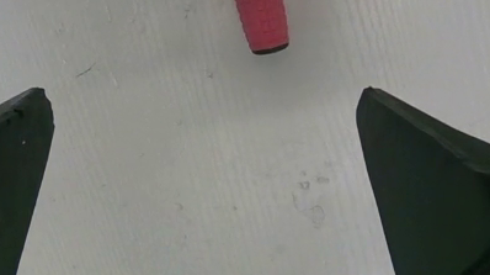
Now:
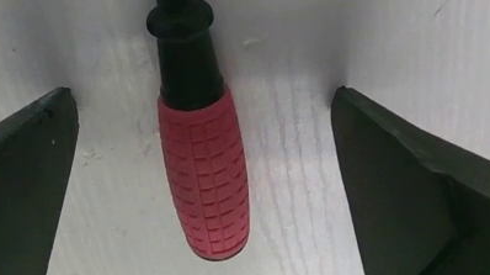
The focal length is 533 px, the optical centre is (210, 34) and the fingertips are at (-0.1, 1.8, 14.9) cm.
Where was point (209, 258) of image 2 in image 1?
[262, 50]
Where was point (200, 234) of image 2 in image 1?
[254, 30]
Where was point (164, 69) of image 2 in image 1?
out of view
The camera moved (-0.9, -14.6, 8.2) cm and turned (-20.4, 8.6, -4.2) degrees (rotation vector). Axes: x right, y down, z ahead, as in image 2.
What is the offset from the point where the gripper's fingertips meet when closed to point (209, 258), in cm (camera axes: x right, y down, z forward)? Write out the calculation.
Match in image 1: (262, 50)
Lens distortion: small
Without the rotation = (262, 50) rotated by (20.4, -8.6, 4.2) degrees = (188, -145)
Disparity in y = -145 − 258 = -403 px
Pixels from centre = -145 − 34 = -179 px
Depth = (focal length × move down − pixels from centre × move ahead) / disparity = (533 × (-14.6) − (-179) × 8.2) / (-403) = (-7781.8 − (-1467.8)) / (-403) = -6314 / (-403) = 15.7 cm
Right of the camera = (x − centre x) × depth / focal length = (209 − 210) × 15.7 / 533 = 0.0 cm
Down from the camera = (y − centre y) × depth / focal length = (258 − 34) × 15.7 / 533 = 6.6 cm
Offset = (right, down, depth) − fingertips = (0.0, 6.6, 15.7) − (-0.1, 1.8, 14.9) = (0.1, 4.8, 0.8) cm
Between the fingers? no
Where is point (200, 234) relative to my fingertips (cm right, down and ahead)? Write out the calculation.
Match in image 1: (254, 30)
Lens distortion: small
Without the rotation = (254, 30) rotated by (20.4, -8.6, 4.2) degrees = (181, -168)
Disparity in y = -168 − 234 = -402 px
Pixels from centre = -168 − 34 = -202 px
Depth = (focal length × move down − pixels from centre × move ahead) / disparity = (533 × (-14.6) − (-202) × 8.2) / (-402) = (-7781.8 − (-1656.4)) / (-402) = -6125.4 / (-402) = 15.2 cm
Right of the camera = (x − centre x) × depth / focal length = (200 − 210) × 15.2 / 533 = -0.3 cm
Down from the camera = (y − centre y) × depth / focal length = (234 − 34) × 15.2 / 533 = 5.7 cm
Offset = (right, down, depth) − fingertips = (-0.3, 5.7, 15.2) − (-0.1, 1.8, 14.9) = (-0.2, 3.9, 0.3) cm
Between the fingers? no
